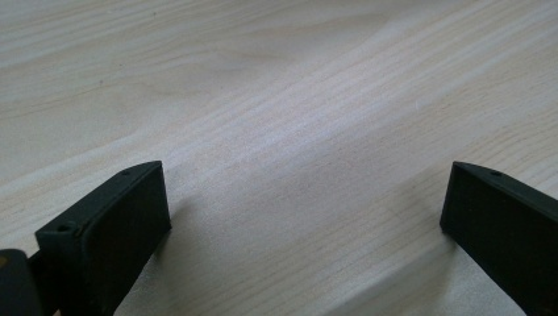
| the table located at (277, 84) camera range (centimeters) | 13.0 |
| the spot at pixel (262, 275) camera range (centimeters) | 9.8 |
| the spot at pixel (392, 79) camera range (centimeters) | 13.2 |
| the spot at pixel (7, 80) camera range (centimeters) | 13.0 |
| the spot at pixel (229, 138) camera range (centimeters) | 11.9 |
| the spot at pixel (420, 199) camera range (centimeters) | 10.9 |
